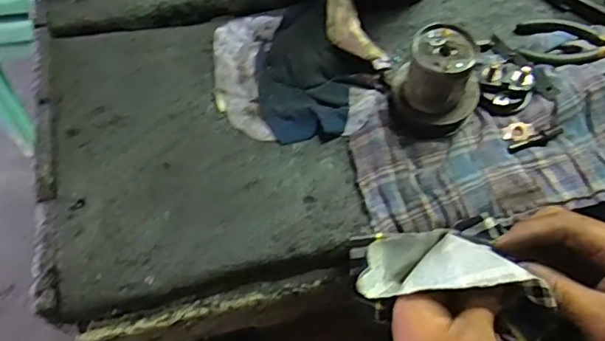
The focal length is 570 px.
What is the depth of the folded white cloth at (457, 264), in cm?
38.3
